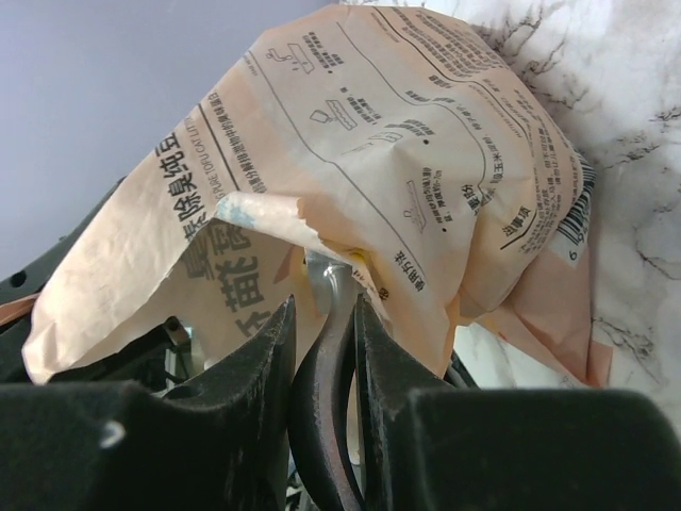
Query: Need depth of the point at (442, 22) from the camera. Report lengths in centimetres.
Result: Approx. 23.0 cm
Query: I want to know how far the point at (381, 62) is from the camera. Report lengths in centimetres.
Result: Approx. 20.3 cm
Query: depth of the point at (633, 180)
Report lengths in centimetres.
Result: Approx. 18.2 cm
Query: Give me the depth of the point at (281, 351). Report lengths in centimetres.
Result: Approx. 10.7 cm
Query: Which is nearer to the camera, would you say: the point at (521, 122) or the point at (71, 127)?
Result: The point at (521, 122)
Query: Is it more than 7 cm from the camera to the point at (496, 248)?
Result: Yes
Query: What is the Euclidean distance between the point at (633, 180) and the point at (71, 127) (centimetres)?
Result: Approx. 65.6 cm
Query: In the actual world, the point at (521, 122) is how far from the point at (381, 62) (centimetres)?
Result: Approx. 7.3 cm
